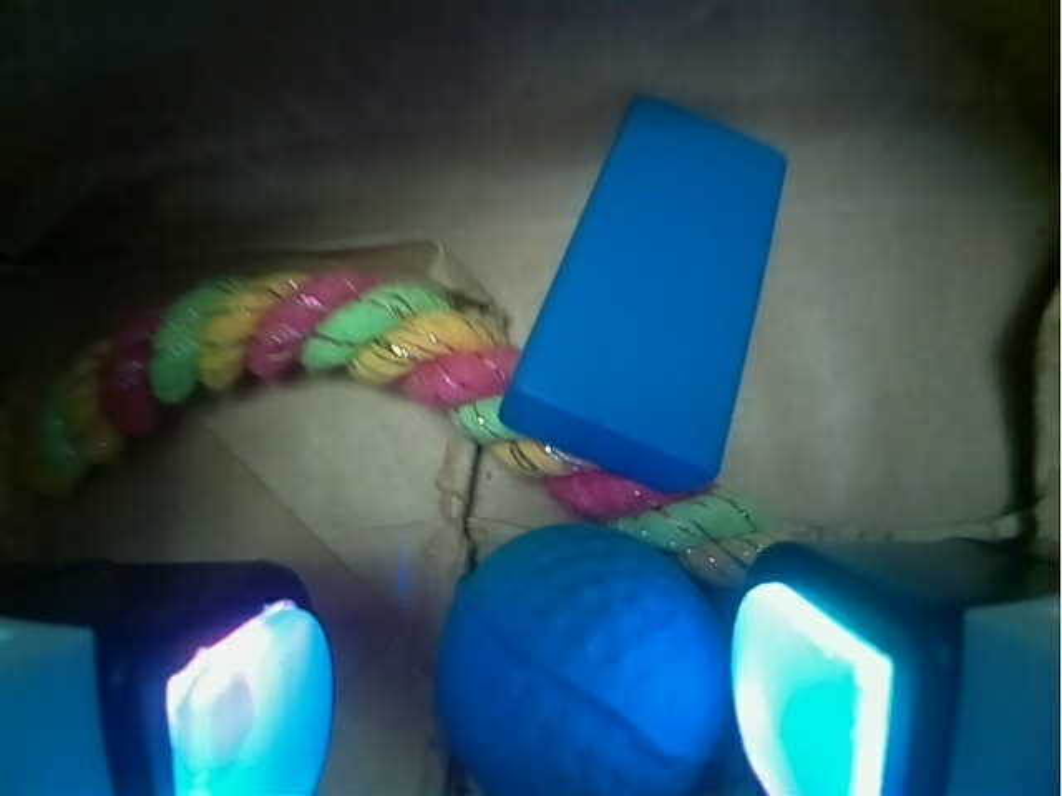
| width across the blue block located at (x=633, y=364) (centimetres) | 2.8 |
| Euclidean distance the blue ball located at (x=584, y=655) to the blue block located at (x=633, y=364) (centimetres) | 3.7 |
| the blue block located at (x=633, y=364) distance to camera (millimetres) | 73 |
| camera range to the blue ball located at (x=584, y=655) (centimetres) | 6.1 |
